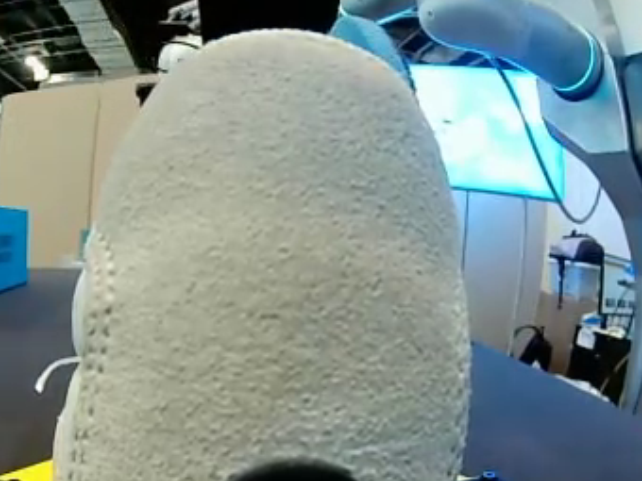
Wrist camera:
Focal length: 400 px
Q1. What distance is pixel [557, 451] from the camera at?
A1. roughly 0.18 meters

Q2. Out of pixel [40, 431] and pixel [486, 165], which is closer in?
A2. pixel [40, 431]

Q3. Does pixel [550, 340] appear deeper in the image than pixel [42, 212]? (Y/N)
A3. Y

Q4. Which object has the greater depth, pixel [14, 66] or pixel [44, 327]?
A4. pixel [14, 66]

Q5. Measure the straight-line distance from pixel [550, 340] to pixel [557, 451].
A5. roughly 2.84 meters

